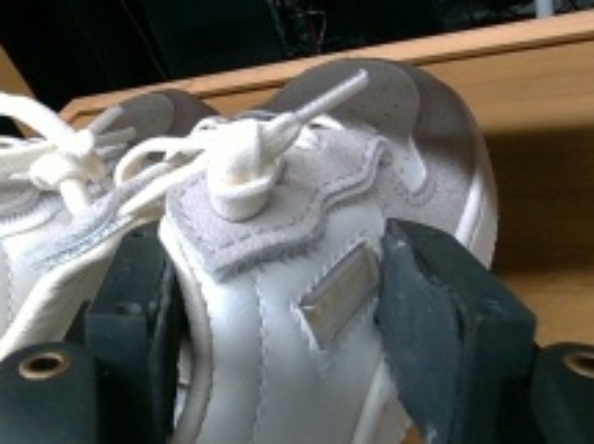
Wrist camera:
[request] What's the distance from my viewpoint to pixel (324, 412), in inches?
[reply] 3.4 in from the camera.
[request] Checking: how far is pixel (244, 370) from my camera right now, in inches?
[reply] It's 3.3 in away.
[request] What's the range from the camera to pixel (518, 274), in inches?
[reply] 7.0 in or so.
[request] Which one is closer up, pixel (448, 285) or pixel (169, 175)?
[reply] Pixel (448, 285), I think.
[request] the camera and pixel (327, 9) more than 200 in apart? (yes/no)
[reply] no
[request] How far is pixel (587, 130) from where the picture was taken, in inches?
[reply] Roughly 8.6 in.
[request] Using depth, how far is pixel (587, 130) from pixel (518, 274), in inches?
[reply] It's about 2.8 in.
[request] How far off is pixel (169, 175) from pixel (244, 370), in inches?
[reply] ~1.8 in
